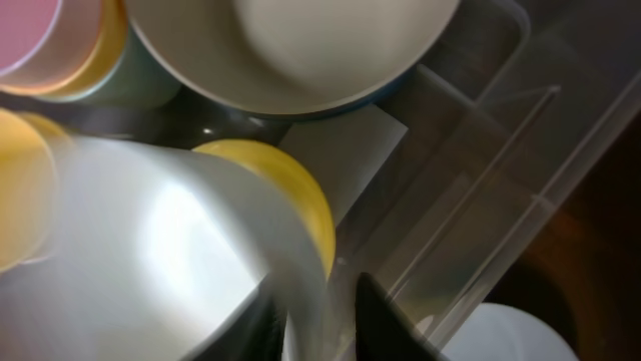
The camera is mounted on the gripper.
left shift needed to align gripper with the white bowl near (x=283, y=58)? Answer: Yes.
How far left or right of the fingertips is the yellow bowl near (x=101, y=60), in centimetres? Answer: Left 10.1 cm.
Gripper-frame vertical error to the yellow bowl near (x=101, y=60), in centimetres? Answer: Up 5.9 cm.
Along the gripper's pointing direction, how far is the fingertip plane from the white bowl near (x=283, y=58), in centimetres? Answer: 17.1 cm.
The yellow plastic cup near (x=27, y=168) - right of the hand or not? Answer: No.
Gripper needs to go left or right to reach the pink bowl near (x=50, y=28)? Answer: Left.
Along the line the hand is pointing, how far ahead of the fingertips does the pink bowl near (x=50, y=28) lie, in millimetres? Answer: 66 mm.
